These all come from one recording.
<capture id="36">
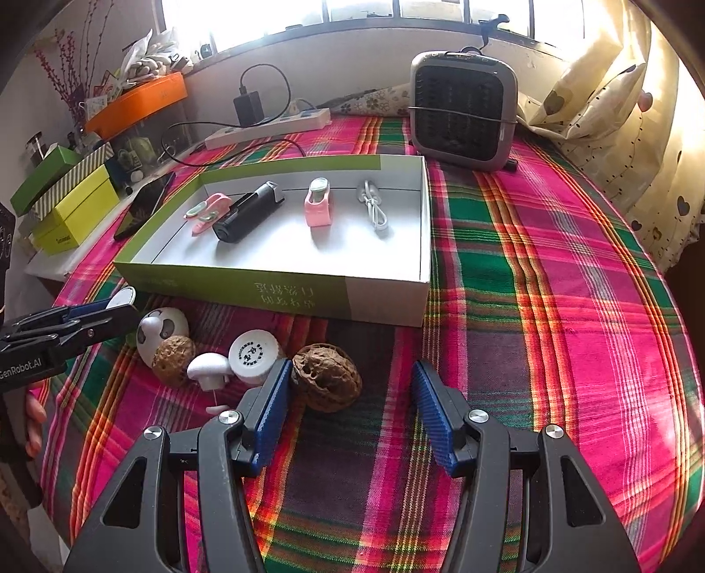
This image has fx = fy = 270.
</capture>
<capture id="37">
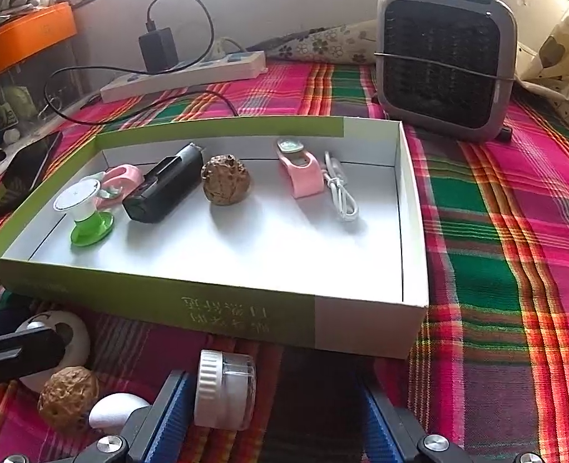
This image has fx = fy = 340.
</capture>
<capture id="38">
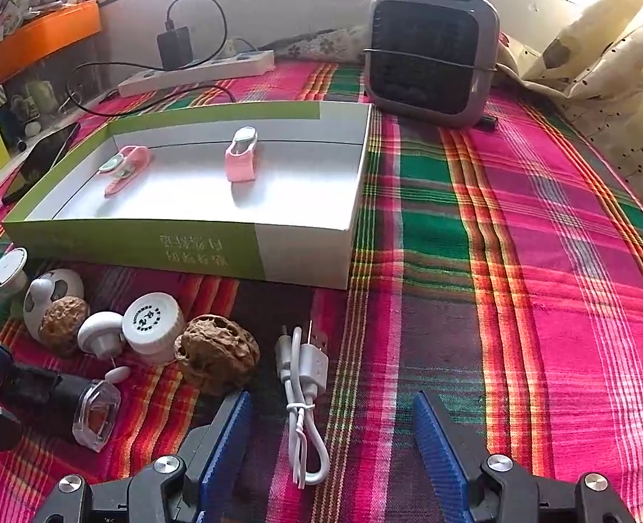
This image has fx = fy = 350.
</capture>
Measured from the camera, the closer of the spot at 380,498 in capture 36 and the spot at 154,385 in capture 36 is the spot at 380,498 in capture 36.
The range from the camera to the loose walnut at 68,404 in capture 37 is 9.4 centimeters.
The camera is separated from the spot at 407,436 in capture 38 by 11.0 centimeters.
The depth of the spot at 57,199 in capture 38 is 22.0 centimeters.
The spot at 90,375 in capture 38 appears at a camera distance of 12.9 centimeters.
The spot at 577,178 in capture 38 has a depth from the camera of 24.6 centimeters.
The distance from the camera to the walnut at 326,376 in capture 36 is 10.8 centimeters.
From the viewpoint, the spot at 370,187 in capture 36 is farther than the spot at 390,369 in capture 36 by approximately 8.1 centimeters.
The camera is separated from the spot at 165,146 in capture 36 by 46.0 centimeters.
